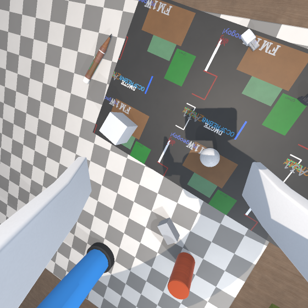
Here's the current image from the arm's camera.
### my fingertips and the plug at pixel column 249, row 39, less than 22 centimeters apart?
no

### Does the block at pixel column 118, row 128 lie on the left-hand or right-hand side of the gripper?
I'd say left.

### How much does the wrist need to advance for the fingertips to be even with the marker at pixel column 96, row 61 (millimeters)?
411 millimeters forward.

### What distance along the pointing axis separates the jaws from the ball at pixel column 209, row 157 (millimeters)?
232 millimeters ahead.

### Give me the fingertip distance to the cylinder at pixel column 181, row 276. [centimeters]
Approximately 38.3 centimeters.

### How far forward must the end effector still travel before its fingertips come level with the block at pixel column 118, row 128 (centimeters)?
Something like 30.2 centimeters.

